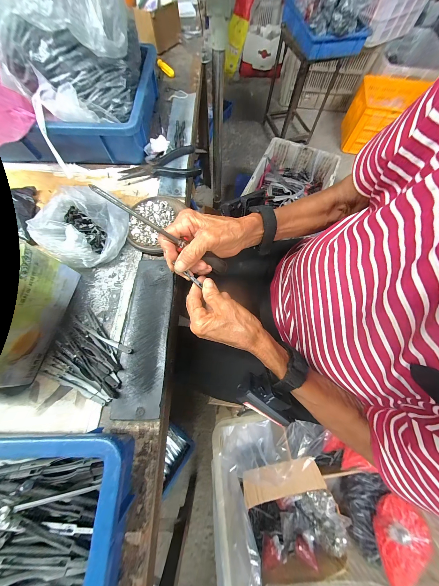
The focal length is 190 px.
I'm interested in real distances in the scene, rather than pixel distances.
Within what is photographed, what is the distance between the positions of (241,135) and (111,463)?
5.951ft

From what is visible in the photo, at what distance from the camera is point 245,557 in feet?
1.41

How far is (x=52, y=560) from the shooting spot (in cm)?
15.2

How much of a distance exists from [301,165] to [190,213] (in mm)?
1092

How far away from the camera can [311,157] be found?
0.98 m

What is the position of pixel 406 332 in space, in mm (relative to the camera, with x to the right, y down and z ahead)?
(160, 34, 165)

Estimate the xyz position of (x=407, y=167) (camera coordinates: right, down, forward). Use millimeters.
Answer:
(177, -118, 182)

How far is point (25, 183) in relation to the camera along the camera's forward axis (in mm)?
378

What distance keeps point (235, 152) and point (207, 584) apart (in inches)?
78.80

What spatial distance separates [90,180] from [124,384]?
38.9cm

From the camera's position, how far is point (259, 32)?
57.84 inches

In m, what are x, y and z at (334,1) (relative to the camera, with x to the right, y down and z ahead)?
(0.461, -1.164, 0.771)

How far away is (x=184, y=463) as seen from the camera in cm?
70.6

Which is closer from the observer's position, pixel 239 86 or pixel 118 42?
pixel 118 42

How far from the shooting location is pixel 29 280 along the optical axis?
21.8 centimetres

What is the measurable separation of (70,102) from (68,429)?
0.48m

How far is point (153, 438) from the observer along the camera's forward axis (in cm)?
23.0

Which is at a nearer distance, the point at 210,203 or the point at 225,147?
the point at 210,203

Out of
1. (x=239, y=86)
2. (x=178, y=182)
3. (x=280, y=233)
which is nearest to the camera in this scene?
(x=280, y=233)

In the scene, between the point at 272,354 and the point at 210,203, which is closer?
the point at 272,354

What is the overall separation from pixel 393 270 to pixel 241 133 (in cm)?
168.4

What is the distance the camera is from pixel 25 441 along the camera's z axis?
0.17 meters

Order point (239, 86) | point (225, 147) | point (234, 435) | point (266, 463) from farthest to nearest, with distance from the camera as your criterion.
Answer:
point (239, 86) → point (225, 147) → point (266, 463) → point (234, 435)
